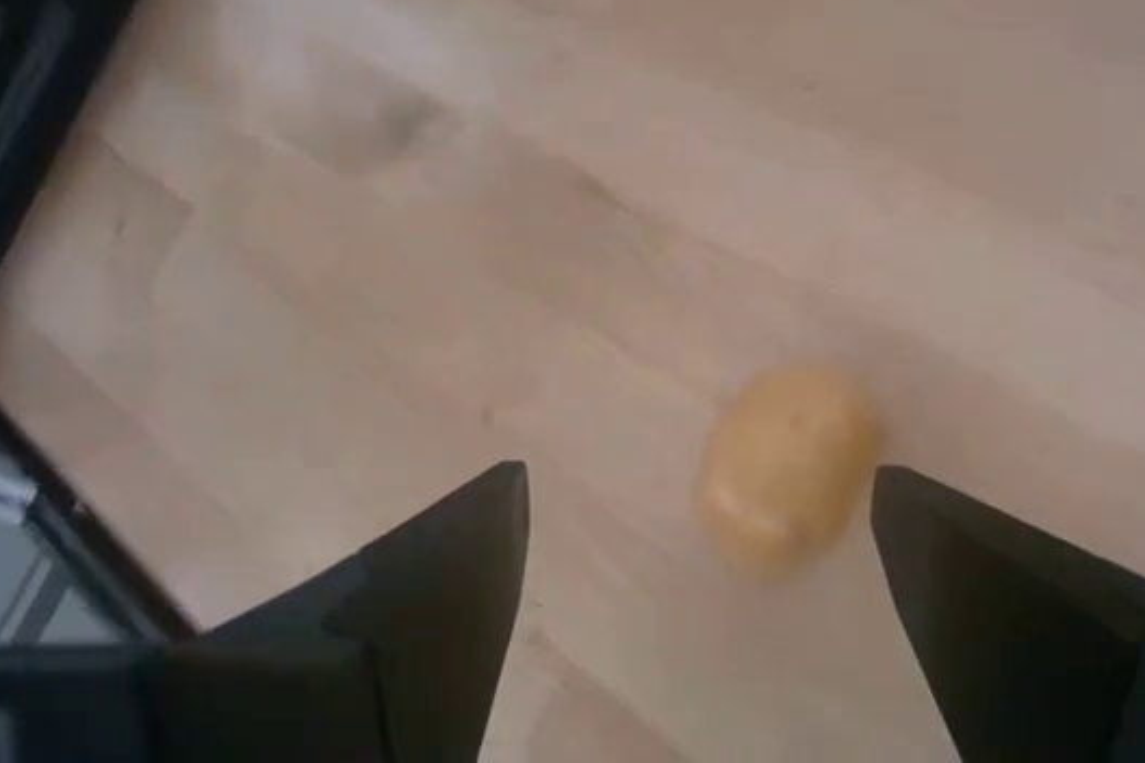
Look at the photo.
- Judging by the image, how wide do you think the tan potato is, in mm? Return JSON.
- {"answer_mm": 43}
